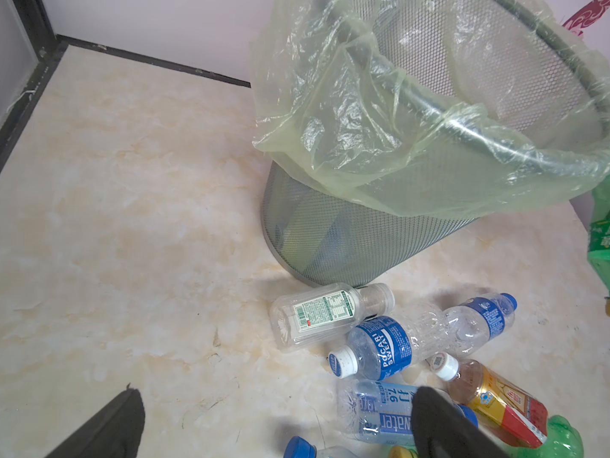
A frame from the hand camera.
If this picture were rotated 90 degrees counterclockwise, which of the white-labelled bottle at (317,315) or the blue-labelled bottle at (373,404) would be further left?
The white-labelled bottle

In image coordinates where y increases downward, which object has the smaller y value: the blue-labelled bottle at (373,404) or the white-labelled bottle at (317,315)?
The white-labelled bottle

